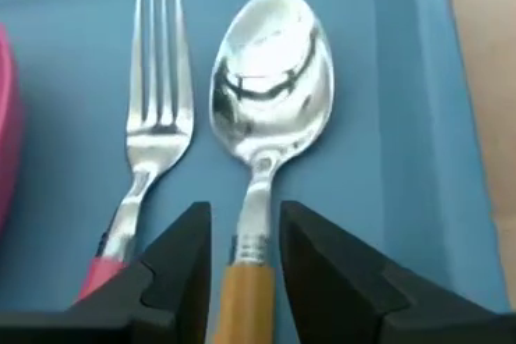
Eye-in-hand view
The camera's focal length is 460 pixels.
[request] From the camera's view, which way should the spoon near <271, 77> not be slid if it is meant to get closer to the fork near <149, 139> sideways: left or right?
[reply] right
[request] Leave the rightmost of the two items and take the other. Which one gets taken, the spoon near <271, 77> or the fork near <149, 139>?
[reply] the fork
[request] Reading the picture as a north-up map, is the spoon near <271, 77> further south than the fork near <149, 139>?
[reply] no
